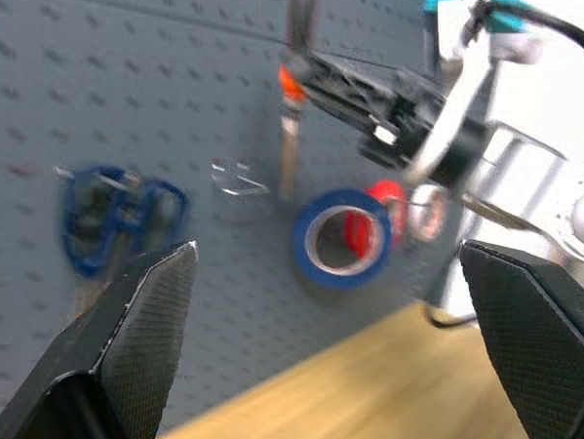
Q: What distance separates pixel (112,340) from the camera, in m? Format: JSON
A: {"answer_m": 0.062}
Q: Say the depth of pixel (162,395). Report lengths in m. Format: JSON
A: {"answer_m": 0.079}
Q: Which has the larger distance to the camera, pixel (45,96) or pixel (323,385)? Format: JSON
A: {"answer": "pixel (323,385)"}
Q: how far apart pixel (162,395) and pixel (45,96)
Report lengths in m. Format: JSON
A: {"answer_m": 0.249}
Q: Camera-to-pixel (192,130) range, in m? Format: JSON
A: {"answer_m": 0.322}
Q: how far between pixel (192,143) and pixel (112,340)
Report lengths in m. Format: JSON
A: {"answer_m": 0.283}
